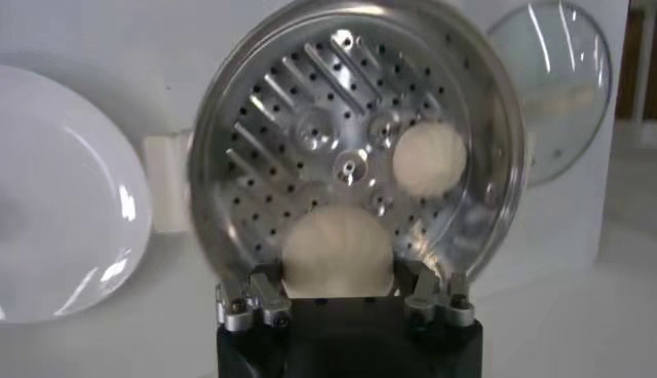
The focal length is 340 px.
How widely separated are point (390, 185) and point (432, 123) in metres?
0.08

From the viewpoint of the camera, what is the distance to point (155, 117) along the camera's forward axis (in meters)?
0.43

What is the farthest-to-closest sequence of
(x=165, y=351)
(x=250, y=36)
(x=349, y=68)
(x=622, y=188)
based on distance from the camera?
(x=622, y=188) > (x=165, y=351) > (x=349, y=68) > (x=250, y=36)

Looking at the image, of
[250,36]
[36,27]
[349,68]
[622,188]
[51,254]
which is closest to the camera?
[250,36]

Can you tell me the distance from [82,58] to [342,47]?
12.42 inches

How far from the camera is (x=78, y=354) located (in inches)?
19.21

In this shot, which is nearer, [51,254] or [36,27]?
[36,27]

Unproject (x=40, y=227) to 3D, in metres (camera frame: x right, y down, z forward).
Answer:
(-0.374, 0.042, 0.431)

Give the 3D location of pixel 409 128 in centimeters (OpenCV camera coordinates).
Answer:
(8.1, -6.8, 35.1)

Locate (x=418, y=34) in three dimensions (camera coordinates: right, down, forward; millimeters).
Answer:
(83, -152, 319)

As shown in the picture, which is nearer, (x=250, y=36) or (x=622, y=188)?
(x=250, y=36)

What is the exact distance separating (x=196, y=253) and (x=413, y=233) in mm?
310

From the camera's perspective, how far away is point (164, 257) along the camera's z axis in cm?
48.2

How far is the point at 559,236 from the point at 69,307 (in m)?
0.81

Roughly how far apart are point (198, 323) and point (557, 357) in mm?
547

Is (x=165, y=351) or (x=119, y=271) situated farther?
(x=165, y=351)

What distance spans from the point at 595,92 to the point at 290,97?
1.737ft

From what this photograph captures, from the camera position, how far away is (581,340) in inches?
20.77

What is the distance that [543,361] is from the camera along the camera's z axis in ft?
1.64

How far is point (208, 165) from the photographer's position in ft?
1.03

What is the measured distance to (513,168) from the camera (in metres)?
0.31

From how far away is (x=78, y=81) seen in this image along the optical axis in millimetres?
401

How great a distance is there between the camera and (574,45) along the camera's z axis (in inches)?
21.31
